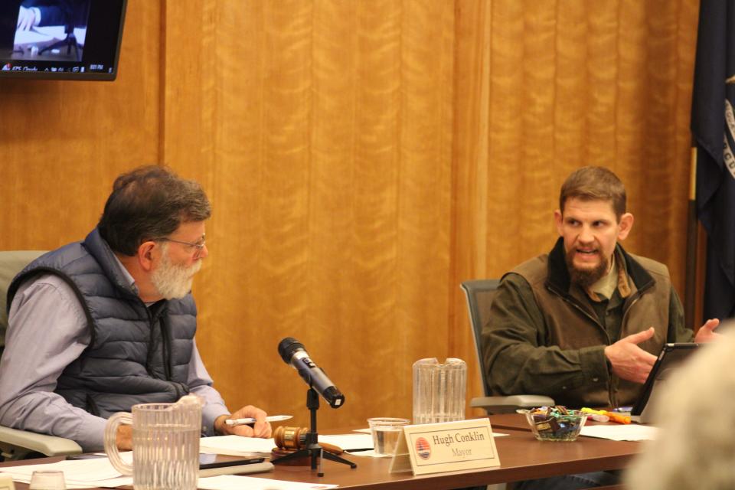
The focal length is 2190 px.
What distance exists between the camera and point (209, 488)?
3930 mm

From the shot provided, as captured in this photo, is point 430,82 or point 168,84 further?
point 430,82

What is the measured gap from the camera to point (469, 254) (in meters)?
10.1

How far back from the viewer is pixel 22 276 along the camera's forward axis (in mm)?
5805

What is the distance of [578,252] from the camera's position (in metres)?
7.25

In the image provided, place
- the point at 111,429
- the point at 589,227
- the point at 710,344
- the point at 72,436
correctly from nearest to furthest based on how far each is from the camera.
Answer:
the point at 710,344 < the point at 111,429 < the point at 72,436 < the point at 589,227

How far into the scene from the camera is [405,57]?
31.9ft

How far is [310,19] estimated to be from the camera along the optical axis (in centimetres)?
918

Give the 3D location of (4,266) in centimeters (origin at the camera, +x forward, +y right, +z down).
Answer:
(616, -102, 6)

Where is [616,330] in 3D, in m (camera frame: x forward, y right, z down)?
(7.31, 0.83, 0.28)

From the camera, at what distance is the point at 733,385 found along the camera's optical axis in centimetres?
125

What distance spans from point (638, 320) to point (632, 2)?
424 centimetres

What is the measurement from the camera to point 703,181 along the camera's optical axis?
10.7m

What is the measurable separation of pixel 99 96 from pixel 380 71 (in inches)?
74.7

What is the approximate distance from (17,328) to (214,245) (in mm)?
3055

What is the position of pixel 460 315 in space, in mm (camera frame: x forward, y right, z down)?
(10084, 428, 326)

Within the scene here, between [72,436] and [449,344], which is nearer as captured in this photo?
[72,436]

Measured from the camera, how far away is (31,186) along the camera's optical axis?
7.75 m

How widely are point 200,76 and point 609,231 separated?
6.56 feet

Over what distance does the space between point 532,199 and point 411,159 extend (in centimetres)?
105

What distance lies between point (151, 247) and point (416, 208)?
400 cm

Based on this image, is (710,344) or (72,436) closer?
(710,344)

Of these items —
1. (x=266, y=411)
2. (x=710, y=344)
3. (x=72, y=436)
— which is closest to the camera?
(x=710, y=344)
